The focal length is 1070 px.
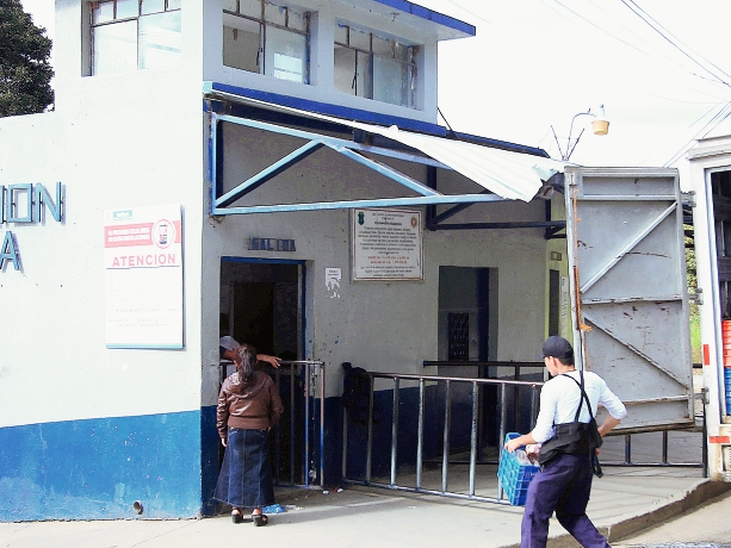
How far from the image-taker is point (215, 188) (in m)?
8.81

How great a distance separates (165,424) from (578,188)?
3868mm

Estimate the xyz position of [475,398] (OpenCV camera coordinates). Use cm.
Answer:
(87, 99, 850)

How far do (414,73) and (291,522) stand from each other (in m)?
5.53

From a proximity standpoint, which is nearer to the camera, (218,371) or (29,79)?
(218,371)

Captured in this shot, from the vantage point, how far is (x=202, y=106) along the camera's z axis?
8798 mm

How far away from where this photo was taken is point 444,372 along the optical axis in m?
11.6

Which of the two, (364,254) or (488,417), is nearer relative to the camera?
(364,254)

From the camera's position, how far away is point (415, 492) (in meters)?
9.42

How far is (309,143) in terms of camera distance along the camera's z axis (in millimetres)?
8461

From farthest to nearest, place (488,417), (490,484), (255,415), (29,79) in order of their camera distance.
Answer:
(29,79)
(488,417)
(490,484)
(255,415)

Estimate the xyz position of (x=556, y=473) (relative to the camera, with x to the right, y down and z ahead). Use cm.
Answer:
(114, 119, 633)

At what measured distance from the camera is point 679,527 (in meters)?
8.40

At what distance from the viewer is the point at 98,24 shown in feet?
32.1

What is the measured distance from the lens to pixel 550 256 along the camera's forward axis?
13.4 m

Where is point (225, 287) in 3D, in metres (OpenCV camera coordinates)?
(-1.33, 0.13, 10.36)

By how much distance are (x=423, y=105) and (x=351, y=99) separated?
1464 mm

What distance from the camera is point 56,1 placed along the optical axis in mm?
9942

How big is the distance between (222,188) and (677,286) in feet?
12.5

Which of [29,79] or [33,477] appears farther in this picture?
[29,79]

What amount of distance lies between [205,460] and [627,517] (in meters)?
3.38

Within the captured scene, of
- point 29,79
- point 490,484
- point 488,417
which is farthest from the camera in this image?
point 29,79

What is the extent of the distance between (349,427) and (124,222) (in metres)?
2.81
